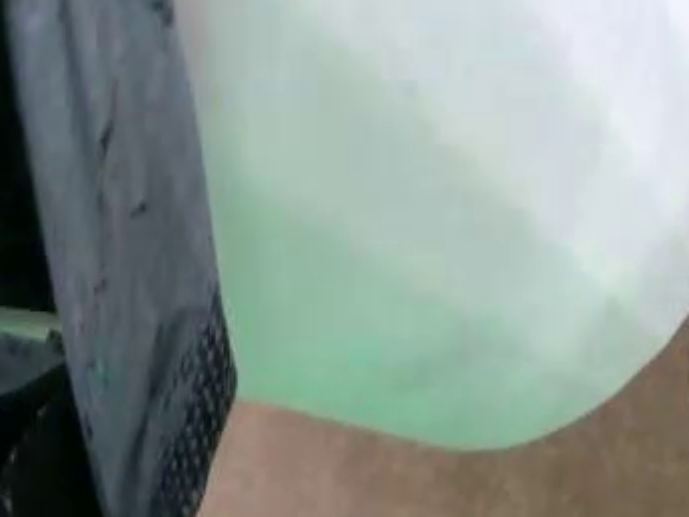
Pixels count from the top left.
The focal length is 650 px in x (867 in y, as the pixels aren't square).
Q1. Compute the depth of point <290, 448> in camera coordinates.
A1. 48.6 centimeters

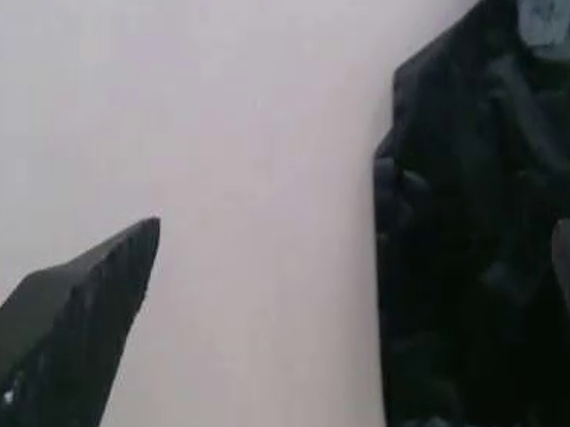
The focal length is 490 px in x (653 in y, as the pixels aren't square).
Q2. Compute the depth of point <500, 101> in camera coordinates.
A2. 46.8 centimeters

